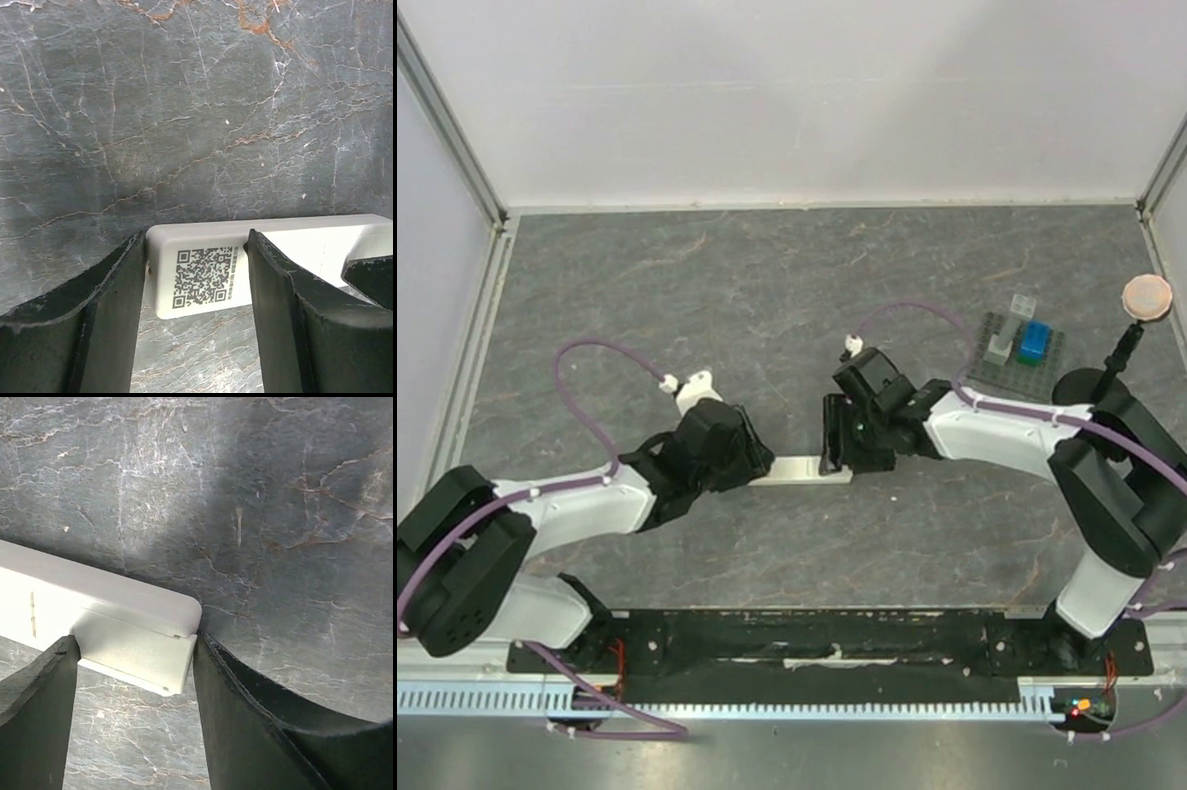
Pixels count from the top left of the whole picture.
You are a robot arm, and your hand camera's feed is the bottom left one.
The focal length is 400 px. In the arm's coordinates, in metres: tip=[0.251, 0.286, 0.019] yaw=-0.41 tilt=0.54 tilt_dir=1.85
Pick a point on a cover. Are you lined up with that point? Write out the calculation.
Cover: pixel (140, 633)
Going straight down, the gripper lands at: (134, 641)
Gap right in the picture ≈ 0.005 m
Gap up in the picture ≈ 0.009 m
Picture right, in the arm's axes = (cos(yaw), sin(yaw)) = (cos(-0.41), sin(-0.41)) = (0.917, -0.399)
Picture up, in the arm's axes = (-sin(yaw), cos(yaw)) = (0.399, 0.917)
Move = gap right * picture right + gap up * picture up = 0.005 * (0.917, -0.399) + 0.009 * (0.399, 0.917) = (0.008, 0.006) m
New position = tip + move = (0.251, 0.286) + (0.008, 0.006) = (0.259, 0.292) m
Length of the move = sqrt(0.008^2 + 0.006^2) = 0.010 m
Lined up (within 0.02 m)? 0.010 < 0.02, so yes
